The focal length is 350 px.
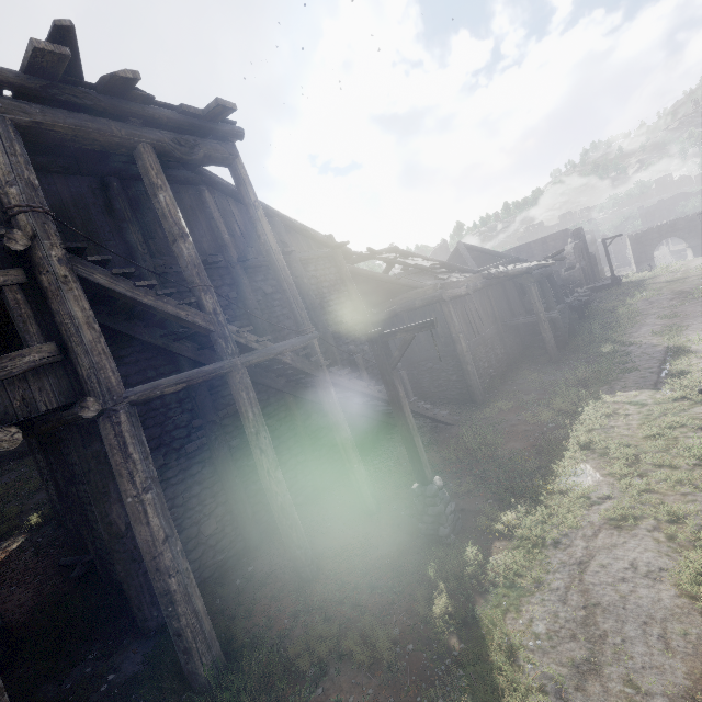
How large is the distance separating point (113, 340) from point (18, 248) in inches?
117

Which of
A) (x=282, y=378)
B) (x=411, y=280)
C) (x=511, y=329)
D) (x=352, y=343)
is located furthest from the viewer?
(x=511, y=329)

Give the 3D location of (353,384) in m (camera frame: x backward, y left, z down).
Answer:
(-10.02, -0.08, 0.96)

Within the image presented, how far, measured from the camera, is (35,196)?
222 inches

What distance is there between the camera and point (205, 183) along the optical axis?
34.4ft

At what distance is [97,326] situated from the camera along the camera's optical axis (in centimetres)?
588

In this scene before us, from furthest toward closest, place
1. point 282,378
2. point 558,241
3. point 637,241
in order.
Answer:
point 558,241, point 637,241, point 282,378

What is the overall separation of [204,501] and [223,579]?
182cm

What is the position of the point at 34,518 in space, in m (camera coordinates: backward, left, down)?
(-12.00, 10.82, 5.72)

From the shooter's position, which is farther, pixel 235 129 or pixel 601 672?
pixel 235 129

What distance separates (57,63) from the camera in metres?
5.64

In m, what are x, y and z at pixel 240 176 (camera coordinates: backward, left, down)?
(-8.79, 2.76, -4.38)

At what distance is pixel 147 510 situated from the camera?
18.7 feet

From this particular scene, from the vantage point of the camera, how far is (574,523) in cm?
660

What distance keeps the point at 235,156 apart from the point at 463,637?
10.8 m

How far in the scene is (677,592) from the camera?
4902 mm

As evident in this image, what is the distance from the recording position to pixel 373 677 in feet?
17.0

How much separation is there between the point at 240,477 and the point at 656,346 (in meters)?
17.1

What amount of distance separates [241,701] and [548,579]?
497cm

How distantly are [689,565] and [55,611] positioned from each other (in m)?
11.8

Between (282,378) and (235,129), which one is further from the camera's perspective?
(282,378)

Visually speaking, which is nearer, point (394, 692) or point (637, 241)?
point (394, 692)

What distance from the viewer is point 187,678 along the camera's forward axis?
5844mm
